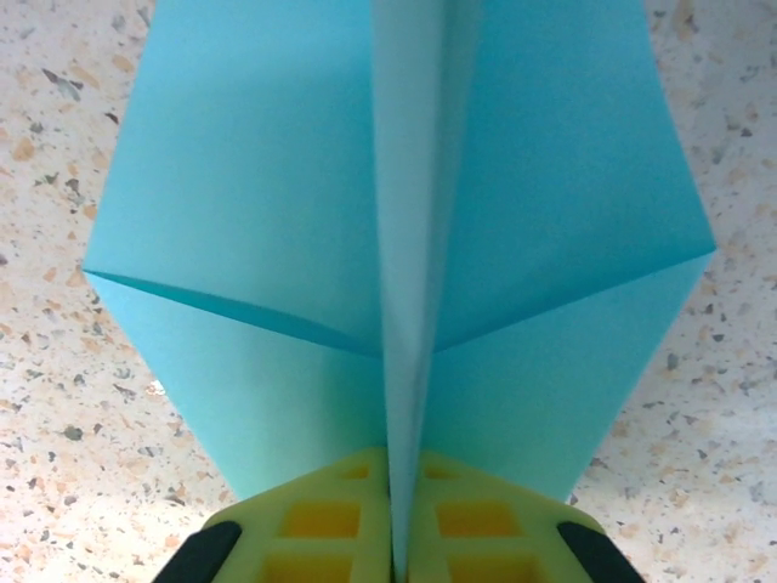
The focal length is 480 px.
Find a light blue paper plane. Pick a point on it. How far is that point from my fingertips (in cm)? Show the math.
Where the fingertips would meet: pixel (397, 473), depth ≈ 9.3 cm
Light blue paper plane: pixel (401, 224), depth ≈ 8.1 cm
Forward = object depth - fingertip depth = 8.1 - 9.3 = -1.2 cm
Right of the fingertips ≈ 0.0 cm
Down from the fingertips ≈ -4.7 cm
Total distance = √(forward² + right² + down²) = √((-1.2)² + 0.0² + (-4.7)²) = 4.9 cm
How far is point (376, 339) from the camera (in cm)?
8.4
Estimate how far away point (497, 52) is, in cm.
7.4
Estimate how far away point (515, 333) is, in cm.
8.3
